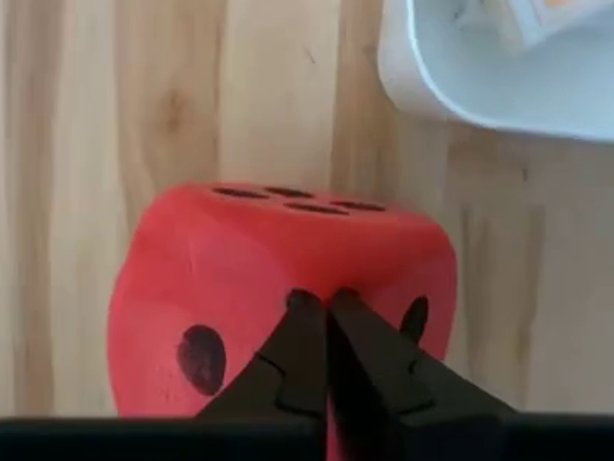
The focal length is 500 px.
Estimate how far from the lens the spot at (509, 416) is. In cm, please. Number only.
3.7
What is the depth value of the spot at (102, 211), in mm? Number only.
199
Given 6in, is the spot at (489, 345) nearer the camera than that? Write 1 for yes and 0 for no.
0
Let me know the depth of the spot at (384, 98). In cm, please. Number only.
19.8
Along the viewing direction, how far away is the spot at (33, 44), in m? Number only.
0.187
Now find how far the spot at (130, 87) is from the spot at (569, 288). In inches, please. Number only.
7.8
